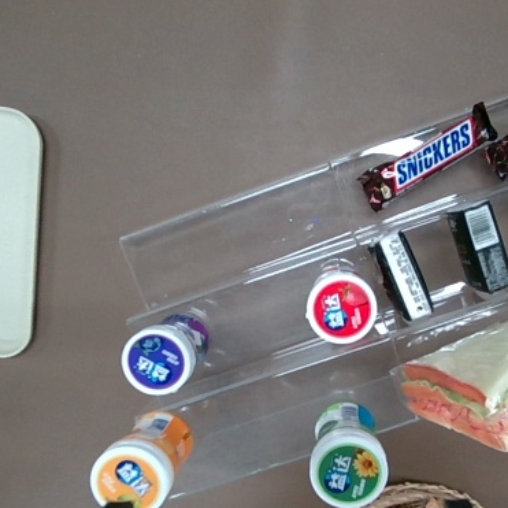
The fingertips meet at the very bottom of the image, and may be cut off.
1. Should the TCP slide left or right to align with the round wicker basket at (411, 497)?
right
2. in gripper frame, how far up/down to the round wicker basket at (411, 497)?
184 mm down
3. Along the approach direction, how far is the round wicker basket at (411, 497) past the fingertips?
about 389 mm
